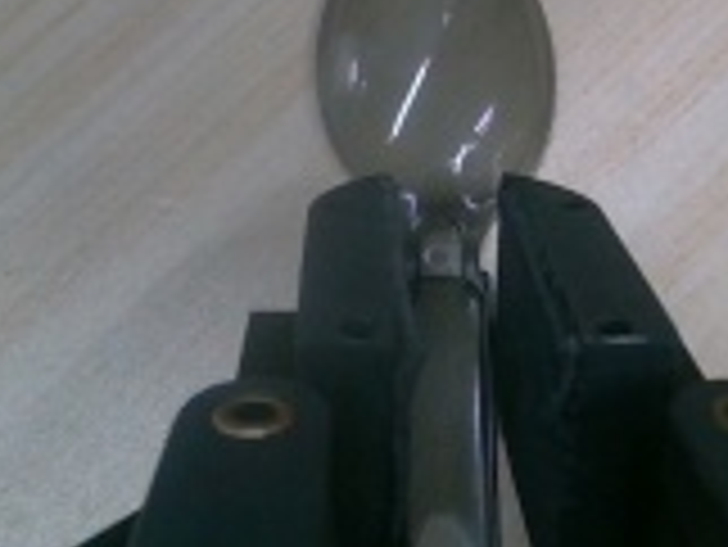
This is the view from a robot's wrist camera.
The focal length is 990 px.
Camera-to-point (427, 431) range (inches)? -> It's roughly 3.5 in from the lens.
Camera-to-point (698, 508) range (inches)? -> It's roughly 2.6 in from the lens.
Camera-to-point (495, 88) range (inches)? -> It's roughly 4.1 in from the lens.
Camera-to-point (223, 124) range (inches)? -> It's roughly 5.0 in from the lens.
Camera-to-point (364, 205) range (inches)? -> It's roughly 3.7 in from the lens.
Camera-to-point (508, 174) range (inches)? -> It's roughly 4.0 in from the lens.
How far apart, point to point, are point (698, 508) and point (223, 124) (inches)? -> I get 3.1 in.
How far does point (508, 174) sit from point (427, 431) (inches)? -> Just about 1.1 in.
